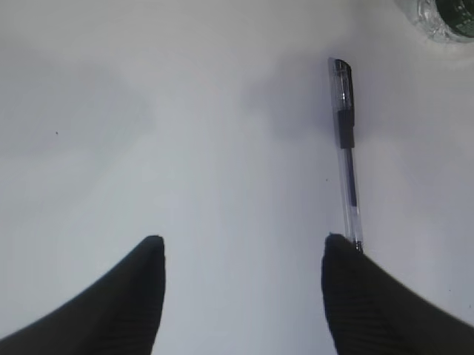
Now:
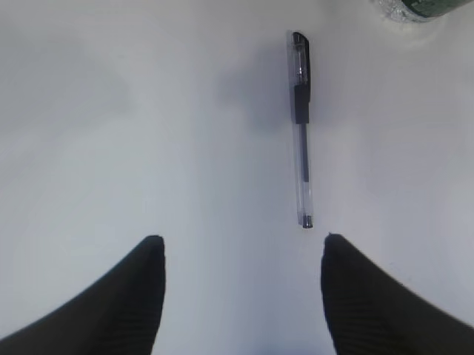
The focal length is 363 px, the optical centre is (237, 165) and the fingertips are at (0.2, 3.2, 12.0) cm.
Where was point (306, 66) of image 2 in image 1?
[349, 91]
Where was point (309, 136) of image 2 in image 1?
[354, 160]
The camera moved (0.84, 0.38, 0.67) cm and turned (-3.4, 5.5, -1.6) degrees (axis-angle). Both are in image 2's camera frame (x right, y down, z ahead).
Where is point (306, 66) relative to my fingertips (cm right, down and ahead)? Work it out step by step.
Match in image 1: (349, 91)
Lens distortion: small
Corrected for the turn = (349, 91) rotated by (3.4, -5.5, 1.6) degrees = (315, 73)
Disparity in x = 315 - 306 = 9 px, too small to triangulate
Depth by eye ≈ 27.8 cm
Right of the camera = (x - centre x) * depth / focal length = (306 - 237) * 27.8 / 363 = 5.3 cm
Down from the camera = (y - centre y) * depth / focal length = (66 - 165) * 27.8 / 363 = -7.6 cm
From the fingertips = (right, down, depth) - fingertips = (5.3, -7.6, 27.8) - (0.2, 3.2, 12.0) = (5.1, -10.8, 15.8) cm
Would the fingertips close on that exact spot? no
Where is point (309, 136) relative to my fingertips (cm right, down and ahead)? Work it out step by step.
Match in image 1: (354, 160)
Lens distortion: small
Corrected for the turn = (354, 160) rotated by (3.4, -5.5, 1.6) degrees = (317, 142)
Disparity in x = 317 - 309 = 8 px, too small to triangulate
Depth by eye ≈ 28.9 cm
Right of the camera = (x - centre x) * depth / focal length = (309 - 237) * 28.9 / 363 = 5.7 cm
Down from the camera = (y - centre y) * depth / focal length = (136 - 165) * 28.9 / 363 = -2.3 cm
From the fingertips = (right, down, depth) - fingertips = (5.7, -2.3, 28.9) - (0.2, 3.2, 12.0) = (5.5, -5.5, 16.9) cm
Would the fingertips close on that exact spot? no
